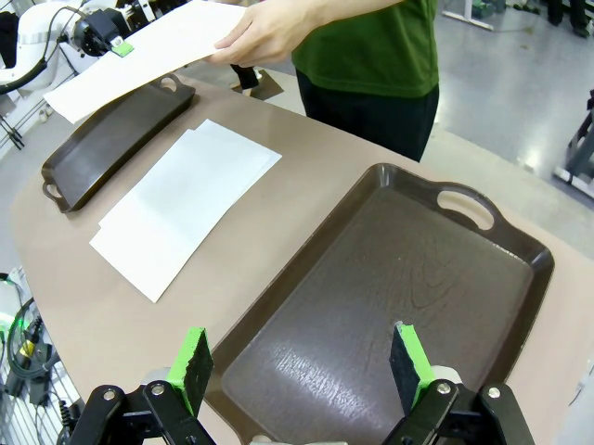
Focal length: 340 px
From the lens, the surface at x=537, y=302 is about 31.7 cm away.
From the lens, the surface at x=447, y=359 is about 32.9 cm away.
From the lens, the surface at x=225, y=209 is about 50.2 cm away.
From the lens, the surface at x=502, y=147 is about 161.5 cm away.
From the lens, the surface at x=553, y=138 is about 160.2 cm away.
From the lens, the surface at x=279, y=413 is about 33.3 cm away.
